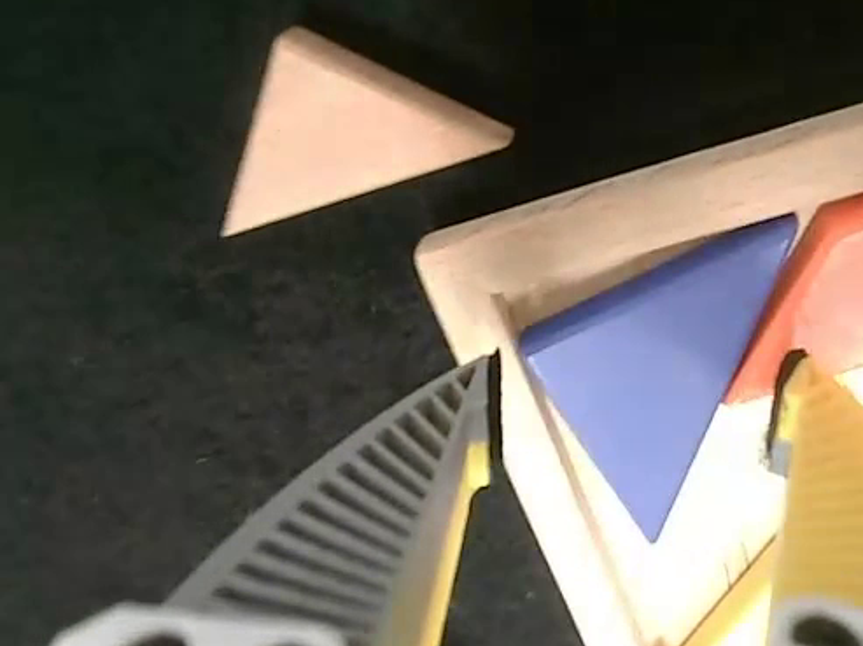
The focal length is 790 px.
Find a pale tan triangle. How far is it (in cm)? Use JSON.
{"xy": [335, 132], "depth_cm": 11.2}
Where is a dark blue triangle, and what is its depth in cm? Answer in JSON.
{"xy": [657, 365], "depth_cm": 12.7}
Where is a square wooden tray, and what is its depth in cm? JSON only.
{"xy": [701, 184], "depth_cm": 11.3}
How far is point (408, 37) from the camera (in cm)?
11.2
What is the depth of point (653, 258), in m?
0.123
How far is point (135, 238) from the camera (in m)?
0.128
